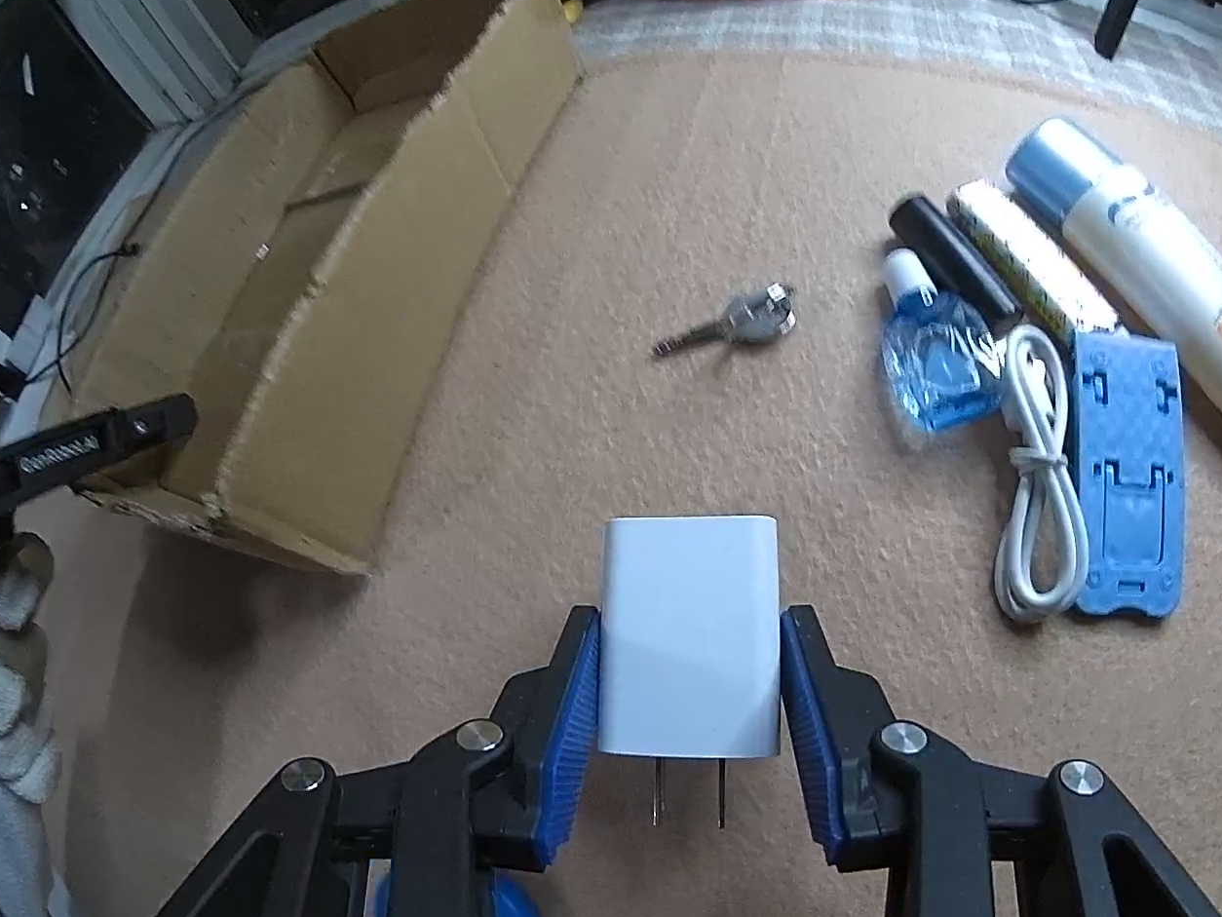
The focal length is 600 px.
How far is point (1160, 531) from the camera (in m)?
0.125
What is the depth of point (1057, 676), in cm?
12.6
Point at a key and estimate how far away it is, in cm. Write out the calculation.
Pixel: (732, 327)
Edges: (656, 357), (794, 304)
Size in pixels = √((794 - 656)² + (357 - 304)²) = 148 px
Actual size ≈ 4.5 cm
Depth = focal length · actual size / size in pixels = 600 · 4.5 / 148 = 18.2 cm
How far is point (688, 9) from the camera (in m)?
0.270
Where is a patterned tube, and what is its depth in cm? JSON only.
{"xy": [1027, 258], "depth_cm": 16.0}
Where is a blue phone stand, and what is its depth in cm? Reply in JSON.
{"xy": [1125, 462], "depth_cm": 13.0}
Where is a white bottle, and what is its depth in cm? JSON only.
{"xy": [1174, 298], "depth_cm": 13.5}
